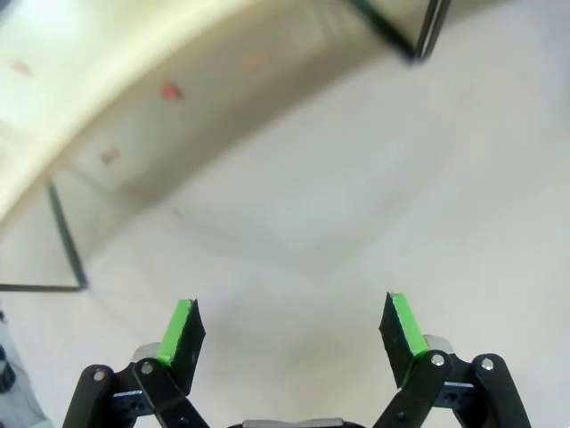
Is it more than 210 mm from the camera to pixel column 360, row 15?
Yep.
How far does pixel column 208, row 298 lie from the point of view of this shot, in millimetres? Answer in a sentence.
In camera coordinates, pixel column 208, row 298 has a depth of 272 mm.
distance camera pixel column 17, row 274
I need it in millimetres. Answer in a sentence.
From the lens, pixel column 17, row 274 is about 307 mm away.
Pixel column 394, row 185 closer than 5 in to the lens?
Nope.
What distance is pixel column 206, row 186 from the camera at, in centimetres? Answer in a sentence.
From where the picture was taken, pixel column 206, row 186 is about 28.4 cm away.
